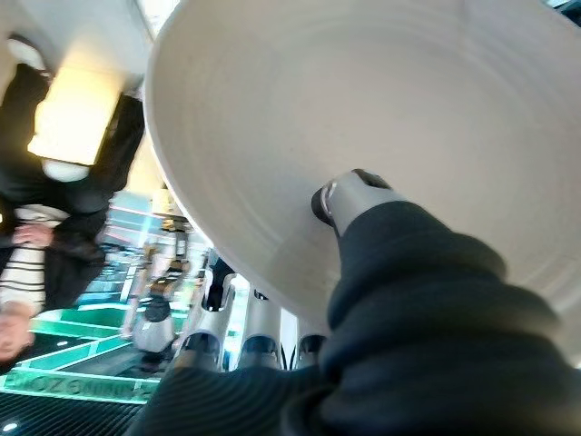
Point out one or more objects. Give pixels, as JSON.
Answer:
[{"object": "person", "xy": [41, 182]}]

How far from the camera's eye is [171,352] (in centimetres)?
177.0
